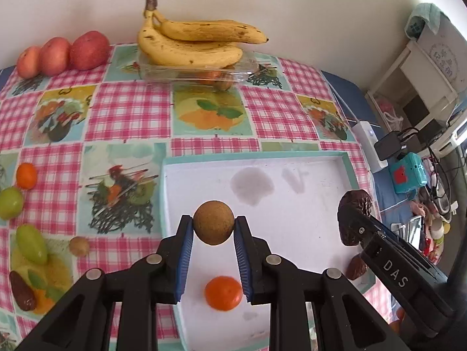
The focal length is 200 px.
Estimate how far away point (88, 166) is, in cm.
22.3
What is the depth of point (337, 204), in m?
0.267
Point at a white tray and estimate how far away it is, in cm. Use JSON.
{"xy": [295, 217], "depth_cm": 24.6}
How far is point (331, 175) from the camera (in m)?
0.287
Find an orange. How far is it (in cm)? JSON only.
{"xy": [223, 292], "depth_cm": 16.7}
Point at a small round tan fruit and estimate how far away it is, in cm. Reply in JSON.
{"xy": [213, 219], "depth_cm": 10.9}
